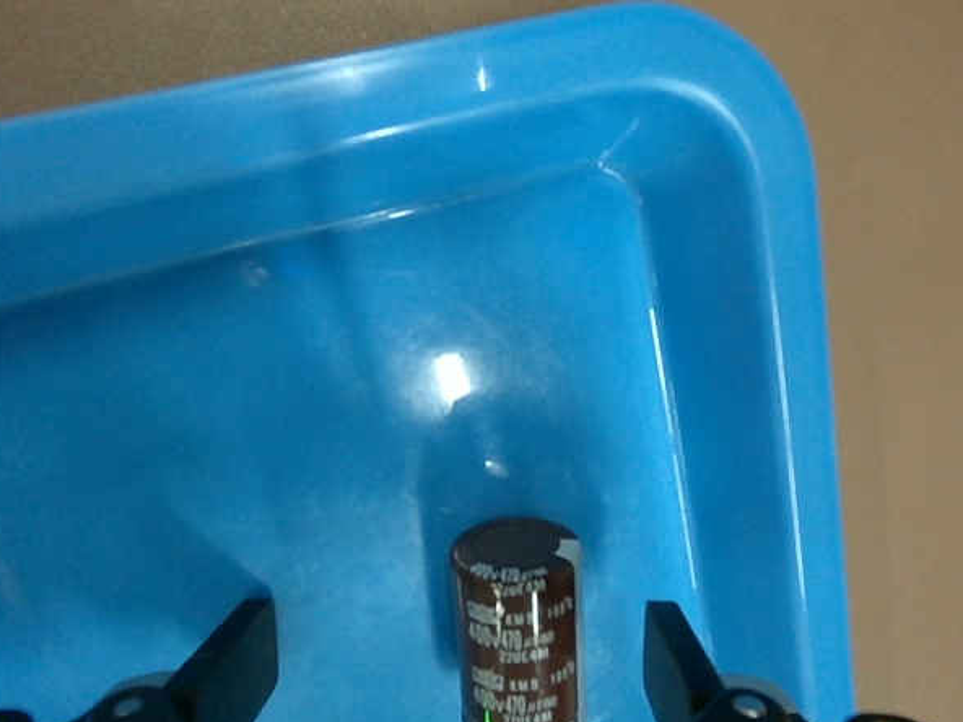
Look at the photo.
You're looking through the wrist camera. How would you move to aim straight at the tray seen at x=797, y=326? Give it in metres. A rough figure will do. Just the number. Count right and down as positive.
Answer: [0.07, -0.08]
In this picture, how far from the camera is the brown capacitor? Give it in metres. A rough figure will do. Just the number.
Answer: 0.13
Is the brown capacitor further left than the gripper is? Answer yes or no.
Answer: no
